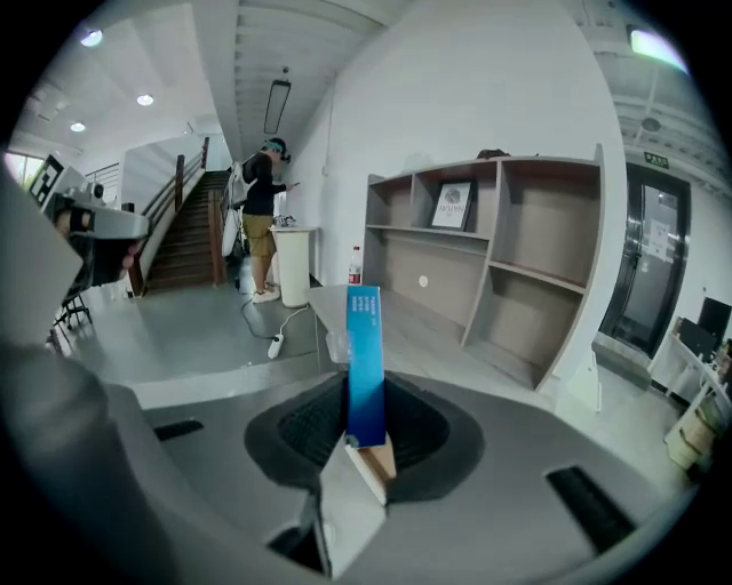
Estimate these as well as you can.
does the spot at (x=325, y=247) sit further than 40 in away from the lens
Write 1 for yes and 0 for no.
1
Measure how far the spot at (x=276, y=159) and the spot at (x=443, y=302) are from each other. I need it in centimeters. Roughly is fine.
169 cm
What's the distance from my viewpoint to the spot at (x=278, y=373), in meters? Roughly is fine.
0.82 m
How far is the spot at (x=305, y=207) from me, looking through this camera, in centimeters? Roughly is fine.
203 cm
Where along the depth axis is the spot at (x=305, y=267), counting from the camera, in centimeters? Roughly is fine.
148 cm
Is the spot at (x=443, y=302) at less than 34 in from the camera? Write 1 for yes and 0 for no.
1
